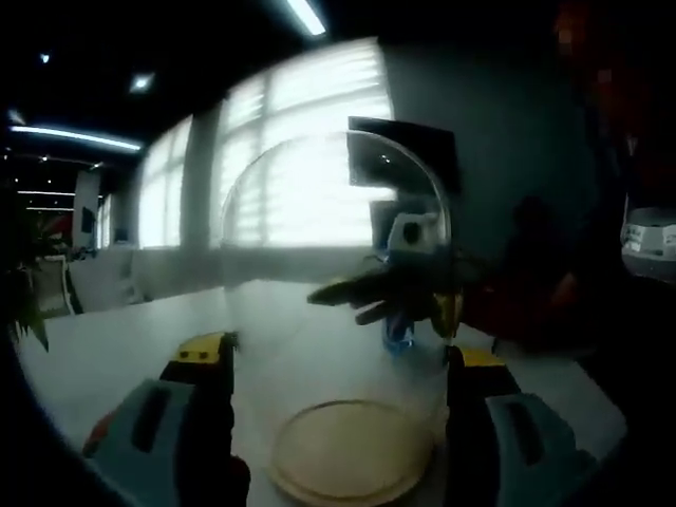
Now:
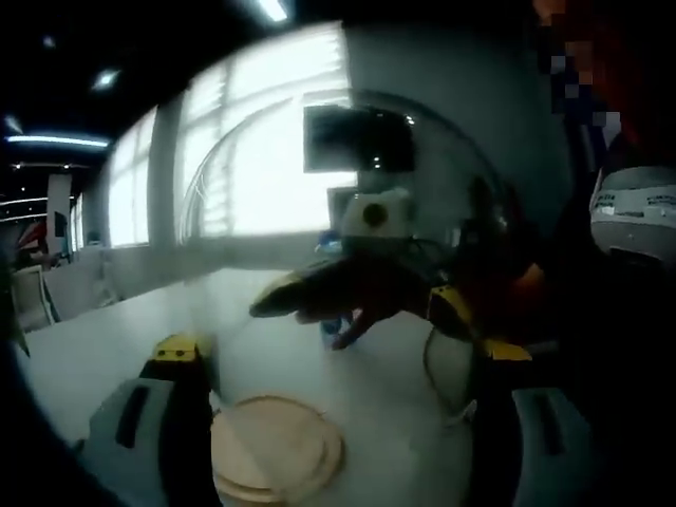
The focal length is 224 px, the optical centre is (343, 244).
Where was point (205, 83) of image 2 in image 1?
[243, 94]
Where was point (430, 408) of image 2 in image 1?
hidden
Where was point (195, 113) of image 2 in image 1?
[234, 123]
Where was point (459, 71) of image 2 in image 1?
[493, 90]
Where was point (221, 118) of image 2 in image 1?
[261, 129]
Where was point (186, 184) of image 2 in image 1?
[223, 192]
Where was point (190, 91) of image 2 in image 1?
[228, 101]
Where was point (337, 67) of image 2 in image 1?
[376, 83]
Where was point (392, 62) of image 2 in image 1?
[429, 81]
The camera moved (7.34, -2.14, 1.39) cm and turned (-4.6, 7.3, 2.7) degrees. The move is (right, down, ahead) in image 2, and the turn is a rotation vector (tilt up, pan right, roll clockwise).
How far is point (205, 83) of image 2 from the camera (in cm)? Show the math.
Match in image 1: (243, 94)
Lens distortion: too large to triangulate
Depth ≈ 157.0 cm
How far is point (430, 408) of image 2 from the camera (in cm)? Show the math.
Match in image 1: hidden, so can't triangulate
Depth ≈ 20.7 cm
